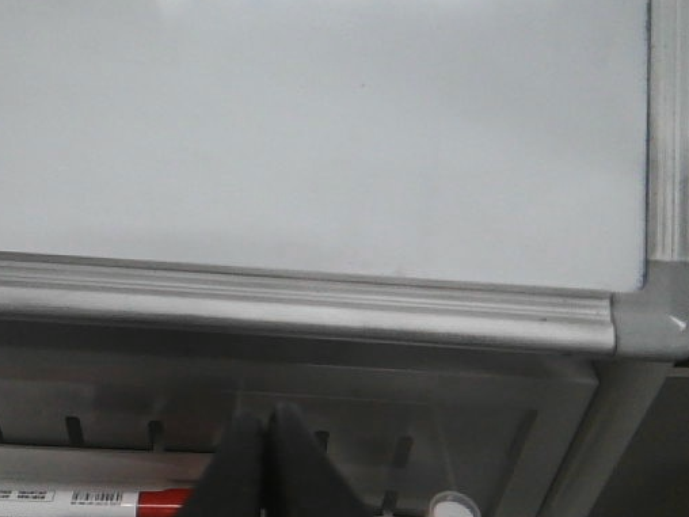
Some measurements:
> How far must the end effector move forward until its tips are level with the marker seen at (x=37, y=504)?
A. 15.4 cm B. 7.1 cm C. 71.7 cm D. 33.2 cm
A.
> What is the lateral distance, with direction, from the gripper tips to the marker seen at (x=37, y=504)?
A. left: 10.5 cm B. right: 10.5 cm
A.
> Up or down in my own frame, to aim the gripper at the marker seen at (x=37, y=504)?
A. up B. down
B.
